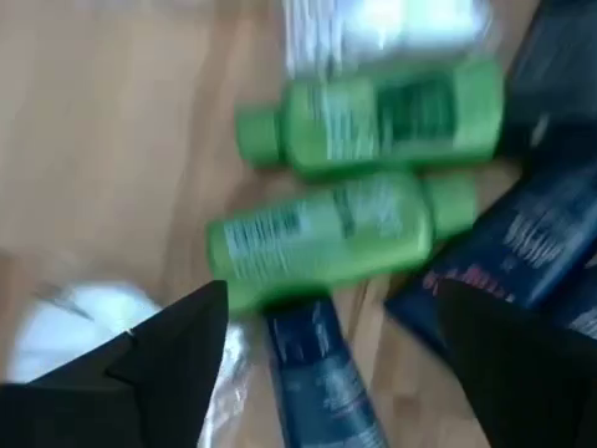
the spot at pixel (279, 47) z-depth: 7.2 inches
camera range to the spot at pixel (321, 20): 6.5 inches
the spot at pixel (41, 87) or the dark blue tube seen at (319, 372) in front: The dark blue tube seen at (319, 372)
